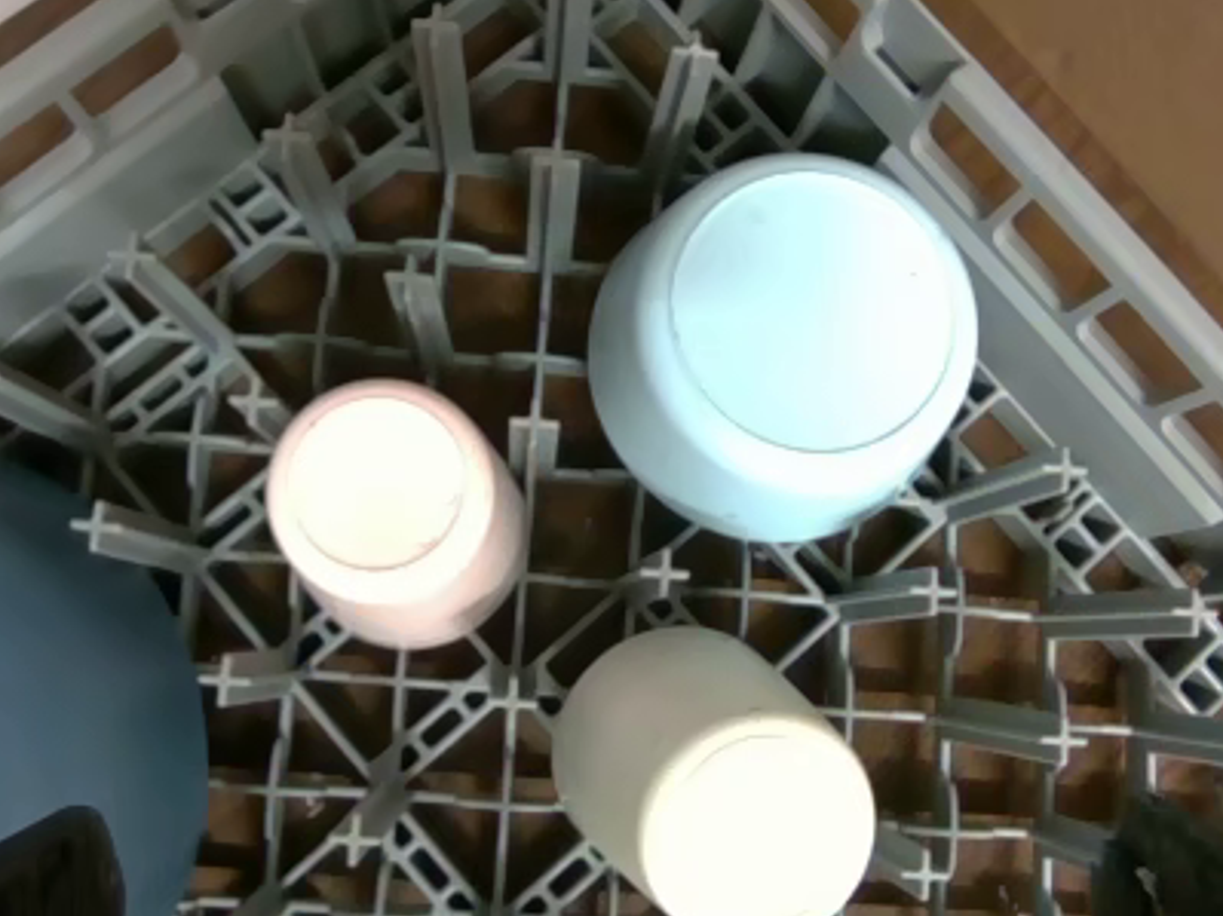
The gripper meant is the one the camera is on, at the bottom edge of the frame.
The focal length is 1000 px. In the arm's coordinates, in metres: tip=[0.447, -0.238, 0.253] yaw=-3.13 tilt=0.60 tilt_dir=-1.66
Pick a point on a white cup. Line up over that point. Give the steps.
White cup: pixel (712, 785)
Going straight down, the gripper lands at: (548, 753)
Offset right in the picture ≈ 0.035 m
Offset up in the picture ≈ -0.002 m
Picture right, in the arm's axes = (cos(yaw), sin(yaw)) = (cos(-3.13), sin(-3.13)) = (-1.000, -0.012)
Picture up, in the arm's axes = (-sin(yaw), cos(yaw)) = (0.012, -1.000)
Move = offset right × picture right + offset up × picture up = 0.035 × (-1.000, -0.012) + (-0.002) × (0.012, -1.000) = (-0.035, 0.002) m
New position = tip + move = (0.447, -0.238) + (-0.035, 0.002) = (0.412, -0.236) m
Distance to move = √((-0.035)² + 0.002²) = 0.035 m
Lined up already (within 0.02 m)? 0.035 ≥ 0.02, so no
